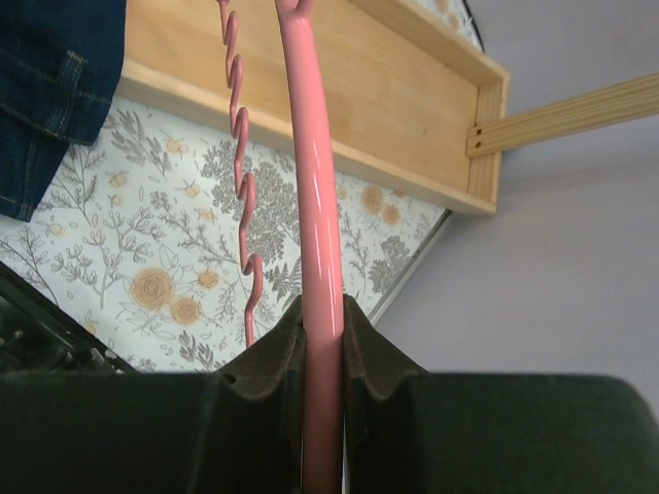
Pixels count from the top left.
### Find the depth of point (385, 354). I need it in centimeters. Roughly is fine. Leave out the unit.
9

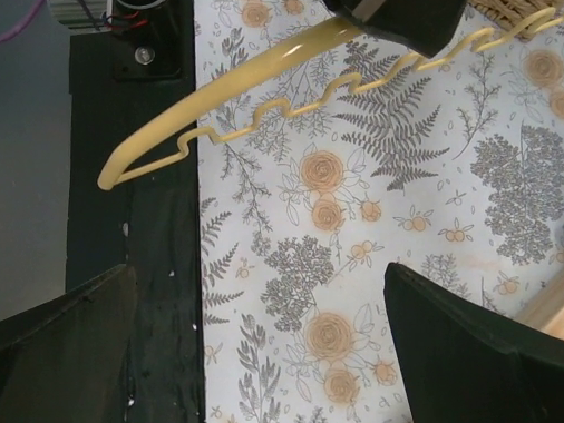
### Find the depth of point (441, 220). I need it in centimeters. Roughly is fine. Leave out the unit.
40

